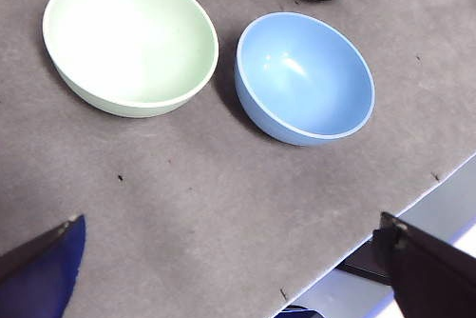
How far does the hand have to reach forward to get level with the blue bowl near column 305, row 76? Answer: 33.4 cm
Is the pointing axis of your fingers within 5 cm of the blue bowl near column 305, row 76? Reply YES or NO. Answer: NO
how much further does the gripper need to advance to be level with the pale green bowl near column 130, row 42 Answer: 29.3 cm
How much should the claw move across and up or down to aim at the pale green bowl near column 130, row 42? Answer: left by 9.4 cm, up by 1.7 cm
